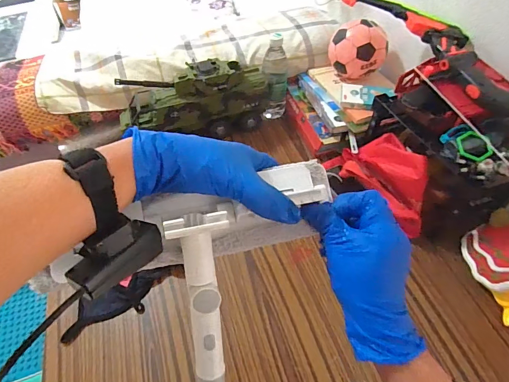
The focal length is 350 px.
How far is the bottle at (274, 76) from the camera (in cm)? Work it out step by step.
Endpoints: (274, 33), (276, 118)
Actual size ~ 21.9 cm
Size in the image = sqrt((276 - 274)**2 + (118 - 33)**2) = 85 px
Distance from the camera = focal length * actual size / size in the image = 350 * 21.9 / 85 = 90.2 cm
